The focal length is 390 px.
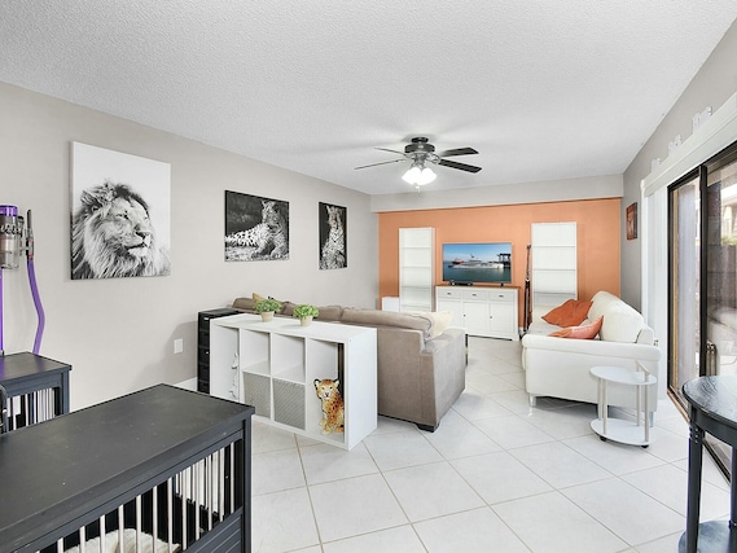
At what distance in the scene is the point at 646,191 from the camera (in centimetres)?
375

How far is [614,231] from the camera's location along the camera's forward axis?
18.3 feet

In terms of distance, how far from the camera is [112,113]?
3.15 metres

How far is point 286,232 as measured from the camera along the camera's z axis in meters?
5.07

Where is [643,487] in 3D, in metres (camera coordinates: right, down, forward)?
(1.57, 1.21, 2.19)

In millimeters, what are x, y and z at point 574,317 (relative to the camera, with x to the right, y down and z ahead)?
(2681, 539, 4993)

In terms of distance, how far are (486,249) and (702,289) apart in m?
3.85

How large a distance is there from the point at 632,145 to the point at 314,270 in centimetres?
408

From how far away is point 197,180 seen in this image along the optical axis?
154 inches

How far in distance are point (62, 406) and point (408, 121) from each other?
10.0 ft

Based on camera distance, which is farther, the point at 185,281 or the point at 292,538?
the point at 185,281

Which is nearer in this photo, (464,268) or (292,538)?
(292,538)

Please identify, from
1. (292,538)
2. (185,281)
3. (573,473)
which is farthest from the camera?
(185,281)

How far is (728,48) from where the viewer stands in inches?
76.5

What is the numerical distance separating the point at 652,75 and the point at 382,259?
17.4 feet

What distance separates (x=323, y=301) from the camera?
582 cm

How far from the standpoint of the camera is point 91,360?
3064 mm

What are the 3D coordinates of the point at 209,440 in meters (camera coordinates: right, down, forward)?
(-0.45, 0.47, 1.12)

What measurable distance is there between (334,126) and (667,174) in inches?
109

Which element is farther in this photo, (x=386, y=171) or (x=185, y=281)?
(x=386, y=171)

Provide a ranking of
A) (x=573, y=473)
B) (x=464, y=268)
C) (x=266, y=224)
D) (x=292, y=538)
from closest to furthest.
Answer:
(x=292, y=538) → (x=573, y=473) → (x=266, y=224) → (x=464, y=268)

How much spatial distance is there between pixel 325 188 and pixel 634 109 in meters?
3.95

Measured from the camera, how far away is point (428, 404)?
291 cm
